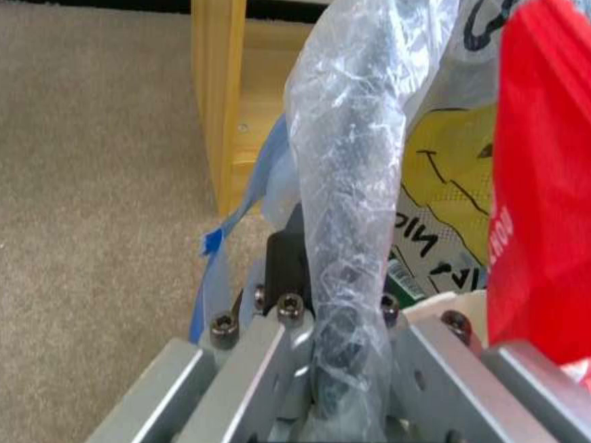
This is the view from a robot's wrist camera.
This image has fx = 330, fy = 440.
Looking at this photo, what's the depth of the spot at pixel (235,85)? Reply in plain English.

Measured from the camera, the spot at pixel (235,85) is 0.449 m away.

Please report the distance between the lens and the spot at pixel (426,264). Reply in plain English.

The distance between the camera and the spot at pixel (426,264) comes out to 0.276 m.

Give the depth of the spot at pixel (31,155) relative to the camera. Reply in plain English.

The distance from the camera to the spot at pixel (31,155) is 0.560 m.

camera to the spot at pixel (89,176) distance pls
Reply in plain English.

The picture puts the spot at pixel (89,176) at a depth of 0.562 m.

Please determine whether the spot at pixel (198,260) is closer to the camera than the spot at pixel (158,60). Answer yes or no.

yes

How much is the distance from the spot at pixel (426,264) to the spot at pixel (198,260)? Reply in plain English.

The spot at pixel (198,260) lies at a distance from the spot at pixel (426,264) of about 0.354 m.

What's the depth of the spot at pixel (54,197) in this frame? Reply in plain English.

The distance between the camera and the spot at pixel (54,197) comes out to 0.524 m.

How long would a straight line from the spot at pixel (31,155) to the spot at pixel (89,176) be? Reply in plain English.

The 3D distance between the spot at pixel (31,155) and the spot at pixel (89,176) comes to 0.105 m.

